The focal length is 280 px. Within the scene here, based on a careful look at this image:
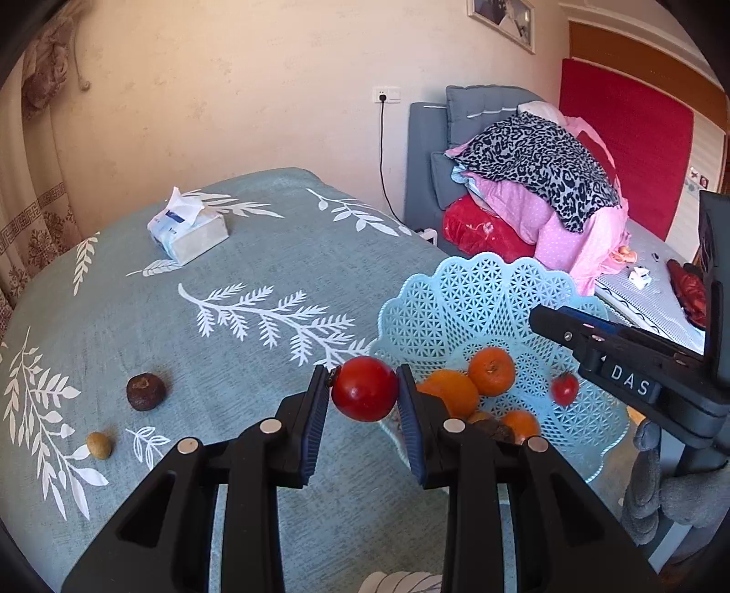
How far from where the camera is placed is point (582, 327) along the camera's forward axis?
117mm

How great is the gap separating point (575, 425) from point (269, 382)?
25.6 cm

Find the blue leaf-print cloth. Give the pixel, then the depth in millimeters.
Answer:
(256, 256), 354 millimeters

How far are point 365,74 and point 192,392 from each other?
1464 millimetres

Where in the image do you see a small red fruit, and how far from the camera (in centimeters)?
(565, 388), 17.1 centimeters

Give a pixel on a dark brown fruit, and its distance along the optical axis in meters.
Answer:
[146, 391], 0.183 meters

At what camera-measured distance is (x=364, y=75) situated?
41.17 inches

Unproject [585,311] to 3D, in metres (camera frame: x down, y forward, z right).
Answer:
(0.009, 0.198, 0.205)

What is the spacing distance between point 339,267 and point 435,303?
0.441 feet

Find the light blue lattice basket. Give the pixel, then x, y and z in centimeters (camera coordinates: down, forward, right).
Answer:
[484, 292], at (-0.9, 25.5, 11.9)

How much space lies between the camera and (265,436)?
69 millimetres

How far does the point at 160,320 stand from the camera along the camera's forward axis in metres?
0.265

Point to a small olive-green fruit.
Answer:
(99, 445)

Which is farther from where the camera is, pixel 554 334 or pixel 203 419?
pixel 203 419

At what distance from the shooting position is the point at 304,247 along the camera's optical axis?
368 millimetres

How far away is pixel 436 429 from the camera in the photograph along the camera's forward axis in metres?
0.076

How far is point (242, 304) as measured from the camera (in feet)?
0.951

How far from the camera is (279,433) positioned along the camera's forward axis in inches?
2.81

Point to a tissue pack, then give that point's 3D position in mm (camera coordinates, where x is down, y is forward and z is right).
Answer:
(187, 231), at (-96, 323, -239)

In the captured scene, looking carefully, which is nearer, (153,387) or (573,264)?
(153,387)

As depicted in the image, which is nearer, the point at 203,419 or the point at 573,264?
the point at 203,419

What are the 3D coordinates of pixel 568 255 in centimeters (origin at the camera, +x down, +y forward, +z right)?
(-19.3, 93.0, 86.1)

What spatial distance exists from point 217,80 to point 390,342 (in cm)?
118.1
